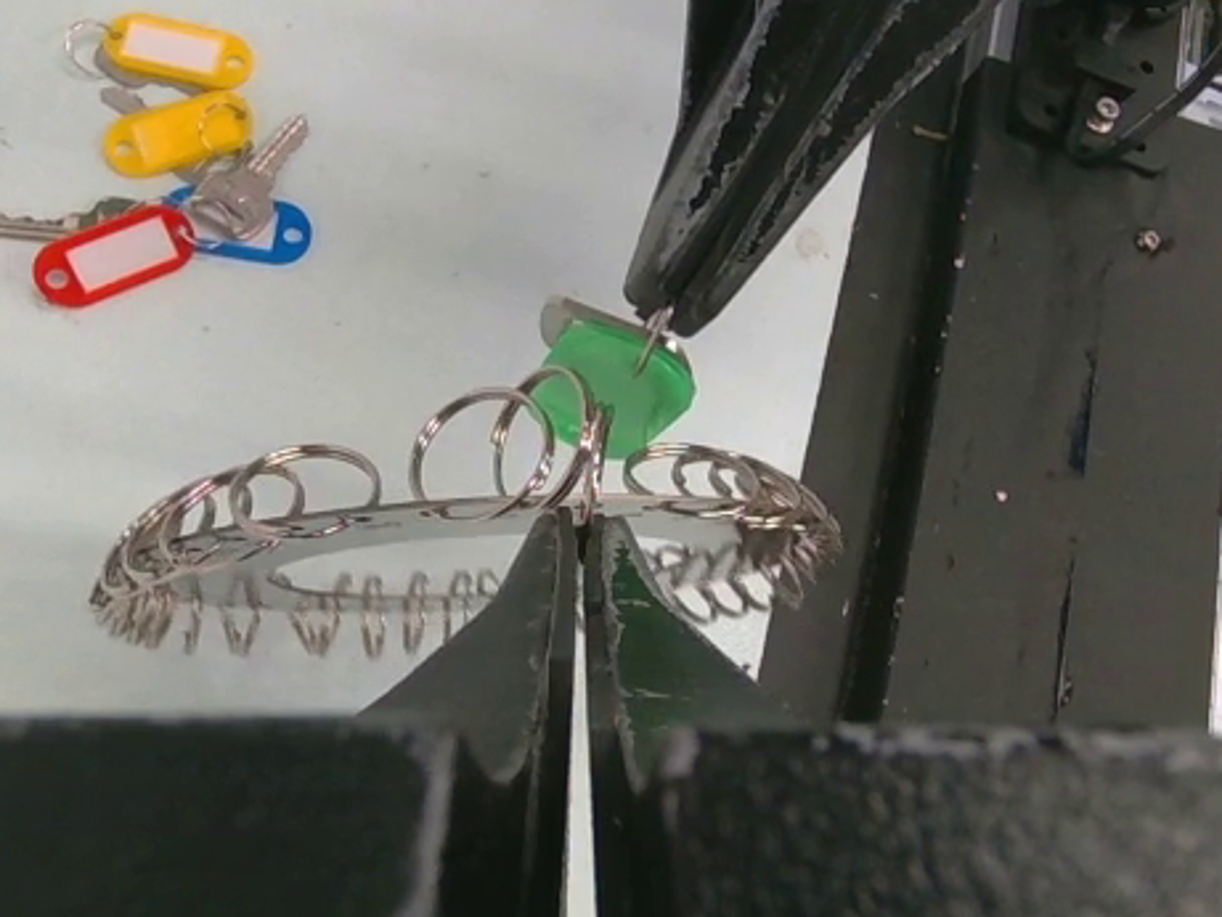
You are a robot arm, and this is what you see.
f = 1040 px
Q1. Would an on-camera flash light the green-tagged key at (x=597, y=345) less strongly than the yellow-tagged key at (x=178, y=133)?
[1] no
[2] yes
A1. [1] no

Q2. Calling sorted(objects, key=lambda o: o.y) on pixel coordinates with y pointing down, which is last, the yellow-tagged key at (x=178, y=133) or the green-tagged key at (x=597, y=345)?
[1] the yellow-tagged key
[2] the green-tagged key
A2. [2] the green-tagged key

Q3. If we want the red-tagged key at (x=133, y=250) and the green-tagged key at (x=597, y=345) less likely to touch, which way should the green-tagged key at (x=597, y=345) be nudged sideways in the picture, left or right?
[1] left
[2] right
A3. [2] right

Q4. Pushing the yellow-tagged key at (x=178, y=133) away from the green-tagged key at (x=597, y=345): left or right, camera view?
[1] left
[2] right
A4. [1] left

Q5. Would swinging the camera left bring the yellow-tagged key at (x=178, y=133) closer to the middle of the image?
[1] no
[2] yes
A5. [2] yes

